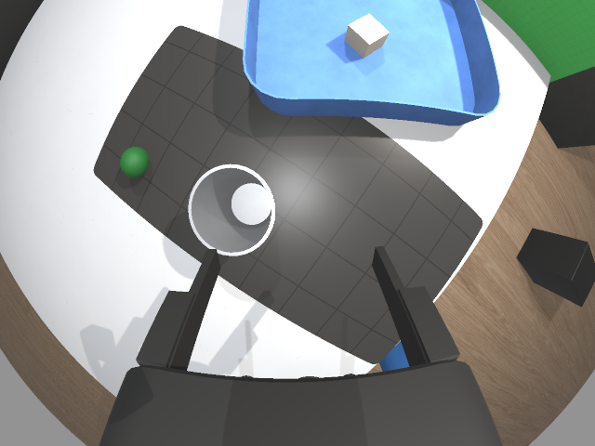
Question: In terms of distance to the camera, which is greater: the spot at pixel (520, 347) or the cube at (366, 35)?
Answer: The spot at pixel (520, 347).

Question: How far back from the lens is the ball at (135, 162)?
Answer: ~248 mm.

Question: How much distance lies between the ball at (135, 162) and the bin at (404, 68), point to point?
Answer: ~347 mm.

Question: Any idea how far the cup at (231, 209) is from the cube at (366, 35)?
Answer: ~253 mm.

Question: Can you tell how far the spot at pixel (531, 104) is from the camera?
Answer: ~244 mm.

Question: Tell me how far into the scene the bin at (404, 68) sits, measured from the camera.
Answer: ~250 mm.

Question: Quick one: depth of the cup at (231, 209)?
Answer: ~282 mm.

